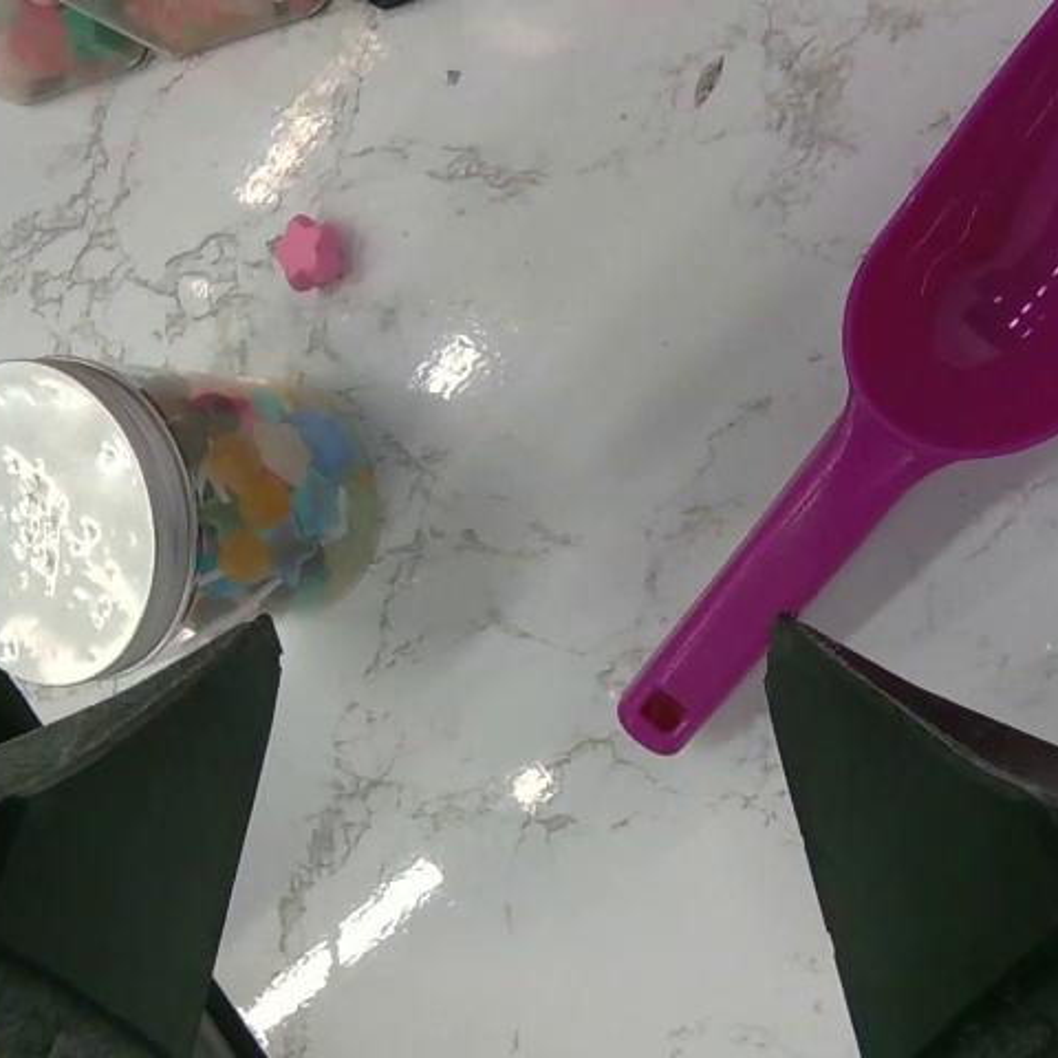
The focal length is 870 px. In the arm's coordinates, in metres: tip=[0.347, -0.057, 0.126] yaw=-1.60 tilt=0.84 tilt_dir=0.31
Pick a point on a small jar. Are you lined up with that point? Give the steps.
Small jar: pixel (111, 516)
Going straight down, the gripper lands at: (662, 568)
Gap right in the picture ≈ -0.114 m
Gap up in the picture ≈ 0.020 m
Picture right, in the arm's axes = (cos(yaw), sin(yaw)) = (cos(-1.60), sin(-1.60)) = (-0.029, -1.000)
Picture up, in the arm's axes = (-sin(yaw), cos(yaw)) = (1.000, -0.029)
Move = gap right × picture right + gap up × picture up = -0.114 × (-0.029, -1.000) + 0.020 × (1.000, -0.029) = (0.023, 0.113) m
New position = tip + move = (0.347, -0.057) + (0.023, 0.113) = (0.370, 0.056) m
Distance to move = √(0.023² + 0.113²) = 0.115 m
Lined up (within 0.02 m)? 0.115 ≥ 0.02, so no
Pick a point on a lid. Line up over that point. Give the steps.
Lid: pixel (58, 516)
Going straight down, the gripper lands at: (662, 568)
Gap right in the picture ≈ -0.132 m
Gap up in the picture ≈ 0.020 m
Picture right, in the arm's axes = (cos(yaw), sin(yaw)) = (cos(-1.60), sin(-1.60)) = (-0.029, -1.000)
Picture up, in the arm's axes = (-sin(yaw), cos(yaw)) = (1.000, -0.029)
Move = gap right × picture right + gap up × picture up = -0.132 × (-0.029, -1.000) + 0.020 × (1.000, -0.029) = (0.024, 0.131) m
New position = tip + move = (0.347, -0.057) + (0.024, 0.131) = (0.371, 0.074) m
Distance to move = √(0.024² + 0.131²) = 0.133 m
Lined up before the move (within 0.02 m)? 0.133 ≥ 0.02, so no
